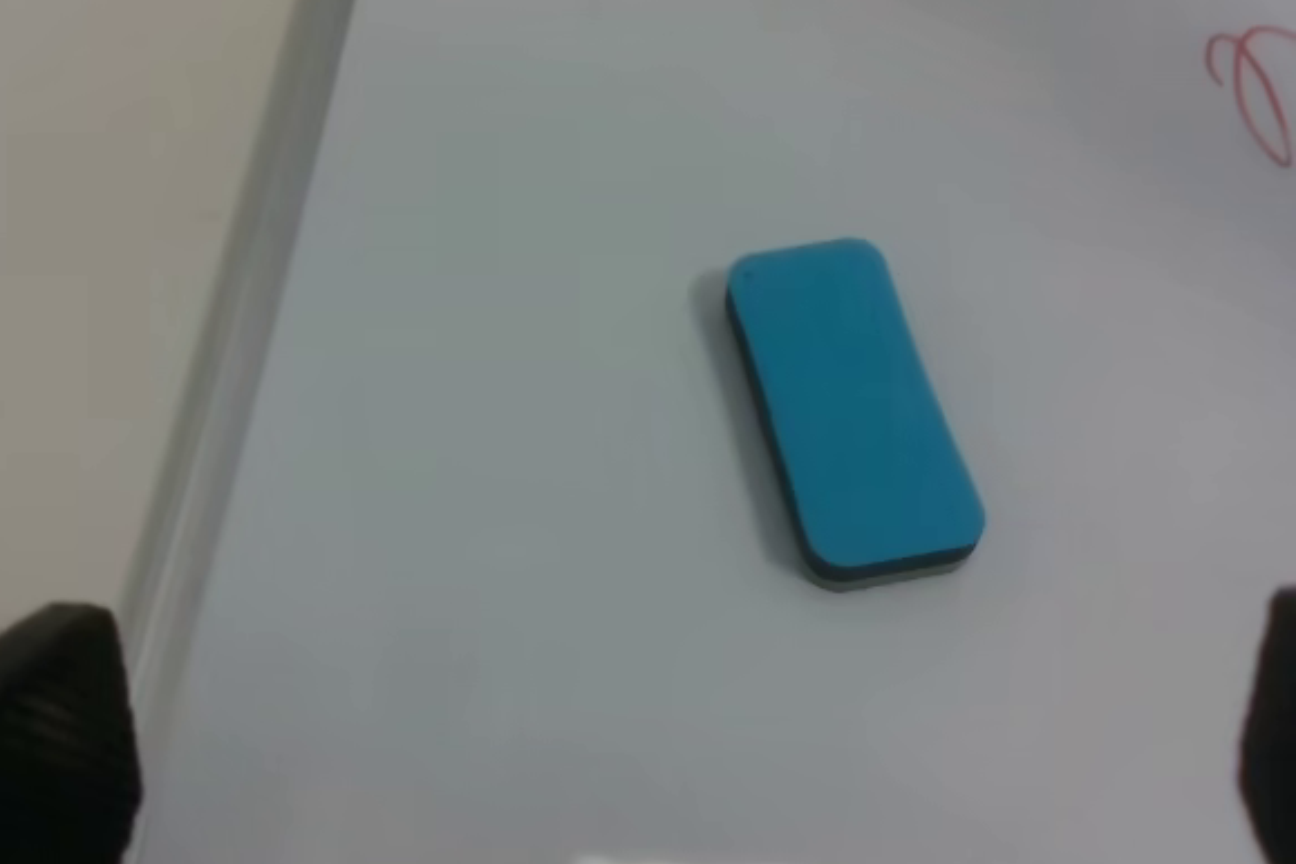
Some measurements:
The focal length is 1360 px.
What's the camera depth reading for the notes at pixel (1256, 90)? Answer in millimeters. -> roughly 470 mm
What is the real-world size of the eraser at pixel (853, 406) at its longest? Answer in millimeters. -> roughly 108 mm
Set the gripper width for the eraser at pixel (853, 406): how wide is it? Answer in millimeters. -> roughly 50 mm
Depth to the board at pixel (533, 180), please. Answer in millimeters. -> roughly 461 mm
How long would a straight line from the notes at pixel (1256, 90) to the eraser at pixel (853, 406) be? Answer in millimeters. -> roughly 199 mm
